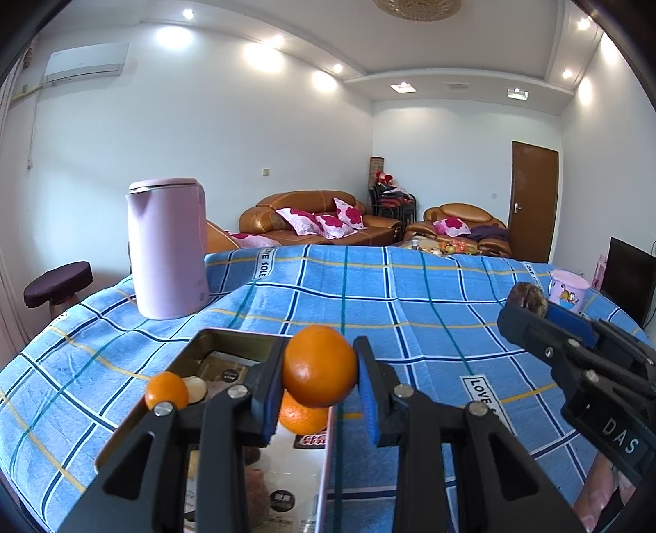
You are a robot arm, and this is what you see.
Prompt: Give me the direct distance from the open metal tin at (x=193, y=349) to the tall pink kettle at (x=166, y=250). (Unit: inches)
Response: I'd say 6.7 in.

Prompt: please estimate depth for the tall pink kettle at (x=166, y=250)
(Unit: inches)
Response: The tall pink kettle at (x=166, y=250) sits about 12.4 in away.

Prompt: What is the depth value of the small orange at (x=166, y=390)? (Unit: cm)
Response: 14.7 cm or so.

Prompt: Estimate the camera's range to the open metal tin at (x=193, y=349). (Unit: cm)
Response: About 22.7 cm from the camera.

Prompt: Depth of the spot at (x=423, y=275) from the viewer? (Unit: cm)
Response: 44.6 cm or so.

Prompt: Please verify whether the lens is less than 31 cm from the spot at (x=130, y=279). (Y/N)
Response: N.

